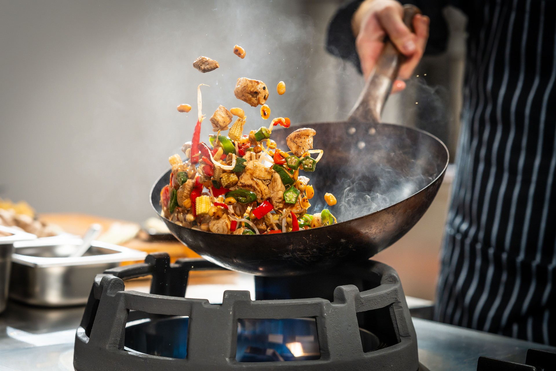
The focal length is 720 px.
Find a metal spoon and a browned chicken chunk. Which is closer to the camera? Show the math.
Metal spoon: pixel (87, 240), depth ≈ 106.2 cm
Browned chicken chunk: pixel (251, 91), depth ≈ 72.3 cm
Comparison: 72.3 < 106.2
Closer: browned chicken chunk
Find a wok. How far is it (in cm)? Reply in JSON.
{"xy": [357, 183], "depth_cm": 83.1}
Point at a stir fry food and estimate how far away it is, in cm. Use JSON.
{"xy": [243, 176], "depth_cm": 74.5}
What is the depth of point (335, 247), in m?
0.70
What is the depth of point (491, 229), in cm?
113.1
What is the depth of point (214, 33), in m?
0.78
